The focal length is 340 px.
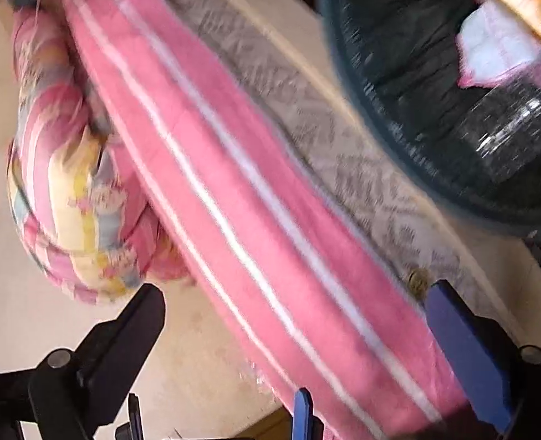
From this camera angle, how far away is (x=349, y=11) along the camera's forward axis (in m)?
0.229

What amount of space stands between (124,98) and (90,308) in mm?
2009

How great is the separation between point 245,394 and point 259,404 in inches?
4.12

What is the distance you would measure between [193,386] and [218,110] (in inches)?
76.64

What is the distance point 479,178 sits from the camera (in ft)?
0.751

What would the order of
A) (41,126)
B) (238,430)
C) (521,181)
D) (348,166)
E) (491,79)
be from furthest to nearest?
(238,430) > (41,126) > (348,166) > (491,79) > (521,181)

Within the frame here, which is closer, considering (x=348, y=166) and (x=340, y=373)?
(x=340, y=373)

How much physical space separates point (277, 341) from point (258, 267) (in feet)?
0.270

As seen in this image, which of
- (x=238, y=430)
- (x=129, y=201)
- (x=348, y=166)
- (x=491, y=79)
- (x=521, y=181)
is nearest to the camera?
(x=521, y=181)

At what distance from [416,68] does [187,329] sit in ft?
6.645

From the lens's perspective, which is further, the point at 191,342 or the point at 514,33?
the point at 191,342

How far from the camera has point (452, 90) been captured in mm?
268

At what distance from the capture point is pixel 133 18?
16.33 inches

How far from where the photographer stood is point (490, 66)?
254mm

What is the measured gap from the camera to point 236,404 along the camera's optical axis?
1.865 meters

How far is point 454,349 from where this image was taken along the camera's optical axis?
90 millimetres

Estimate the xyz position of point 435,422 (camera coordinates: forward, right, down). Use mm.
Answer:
(255, 150, 195)

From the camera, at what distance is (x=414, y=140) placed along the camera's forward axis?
257 mm

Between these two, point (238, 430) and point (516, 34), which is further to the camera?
point (238, 430)

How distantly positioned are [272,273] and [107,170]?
438 mm

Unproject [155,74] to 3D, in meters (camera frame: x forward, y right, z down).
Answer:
(0.389, -0.149, -0.181)

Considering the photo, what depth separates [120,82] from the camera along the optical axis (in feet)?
1.392

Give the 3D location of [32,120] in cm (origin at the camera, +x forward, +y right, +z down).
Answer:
(58.3, -51.6, -19.9)
